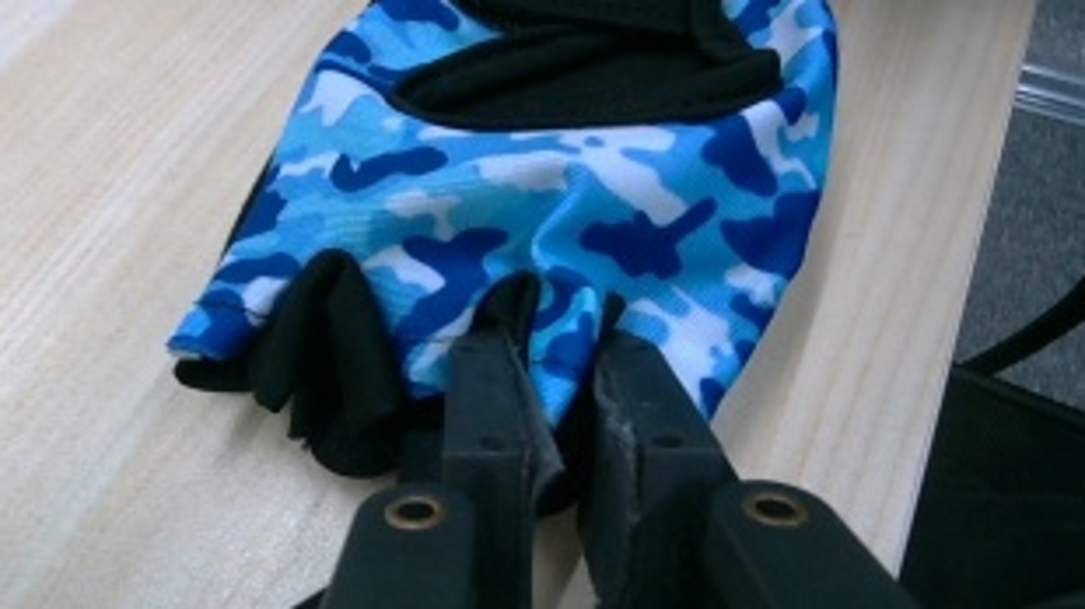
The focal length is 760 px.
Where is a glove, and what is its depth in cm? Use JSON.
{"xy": [544, 173], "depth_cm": 8.8}
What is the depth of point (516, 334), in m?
0.091
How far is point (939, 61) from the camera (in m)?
0.154
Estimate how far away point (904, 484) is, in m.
0.112
